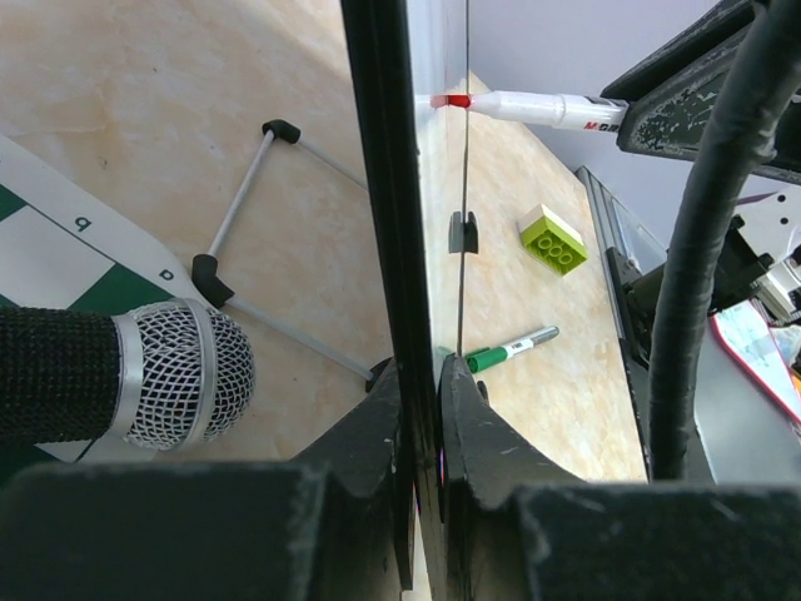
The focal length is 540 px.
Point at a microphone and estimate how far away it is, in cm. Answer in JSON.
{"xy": [9, 376], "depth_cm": 13.8}
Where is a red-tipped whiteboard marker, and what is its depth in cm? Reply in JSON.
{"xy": [566, 112], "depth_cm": 16.9}
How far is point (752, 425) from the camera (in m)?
0.766
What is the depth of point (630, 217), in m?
0.907
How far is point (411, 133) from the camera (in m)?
0.068
